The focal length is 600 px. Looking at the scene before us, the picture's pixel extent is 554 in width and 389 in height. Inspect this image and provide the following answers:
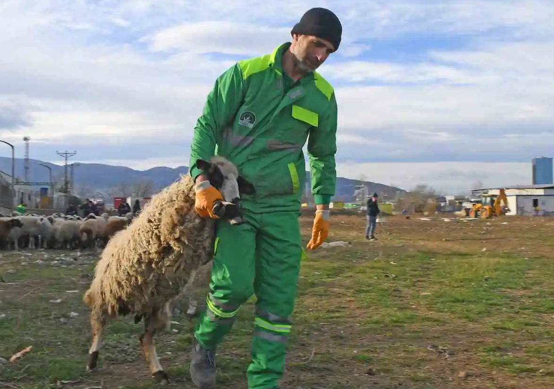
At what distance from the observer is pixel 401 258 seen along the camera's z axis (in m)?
13.9

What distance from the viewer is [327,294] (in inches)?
339

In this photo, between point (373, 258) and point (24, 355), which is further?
point (373, 258)

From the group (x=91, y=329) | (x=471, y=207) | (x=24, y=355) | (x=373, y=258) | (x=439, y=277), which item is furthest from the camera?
(x=471, y=207)

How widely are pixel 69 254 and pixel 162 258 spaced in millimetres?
10945

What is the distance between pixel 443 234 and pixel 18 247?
17002mm

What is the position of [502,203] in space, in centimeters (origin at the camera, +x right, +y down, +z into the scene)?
(2063, 84, 5595)

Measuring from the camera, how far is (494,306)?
7869mm

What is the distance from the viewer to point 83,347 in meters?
5.18

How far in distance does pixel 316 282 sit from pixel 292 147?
6.05 metres

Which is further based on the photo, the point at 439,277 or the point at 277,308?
the point at 439,277

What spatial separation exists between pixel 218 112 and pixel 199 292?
4.56 m

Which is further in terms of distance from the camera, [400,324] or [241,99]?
[400,324]

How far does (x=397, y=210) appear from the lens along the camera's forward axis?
7519 cm

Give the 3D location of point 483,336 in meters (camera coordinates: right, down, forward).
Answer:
(2.11, 1.46, 6.22)

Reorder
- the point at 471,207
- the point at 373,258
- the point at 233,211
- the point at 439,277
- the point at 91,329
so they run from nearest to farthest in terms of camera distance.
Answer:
the point at 233,211
the point at 91,329
the point at 439,277
the point at 373,258
the point at 471,207

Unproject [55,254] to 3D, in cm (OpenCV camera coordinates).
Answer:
(-524, 142, 1391)

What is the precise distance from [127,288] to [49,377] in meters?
0.88

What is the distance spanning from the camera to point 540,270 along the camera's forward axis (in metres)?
11.7

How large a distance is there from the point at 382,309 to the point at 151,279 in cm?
412

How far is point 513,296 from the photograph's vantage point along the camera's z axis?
342 inches

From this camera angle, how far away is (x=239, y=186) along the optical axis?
3.86 m

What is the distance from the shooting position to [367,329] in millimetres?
6375
